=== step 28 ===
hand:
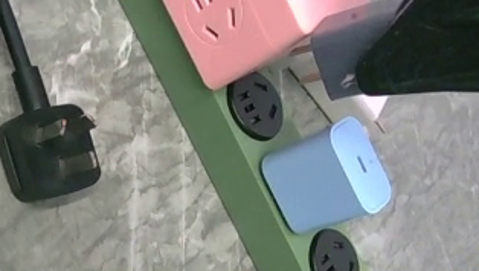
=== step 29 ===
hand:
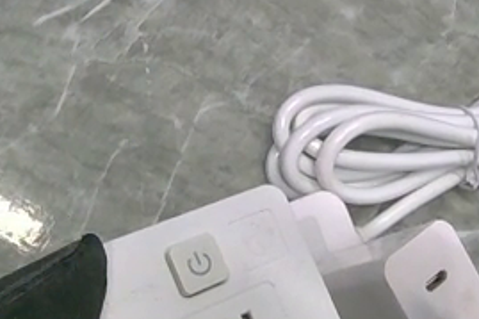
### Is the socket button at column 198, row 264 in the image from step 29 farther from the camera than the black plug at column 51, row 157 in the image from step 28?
no

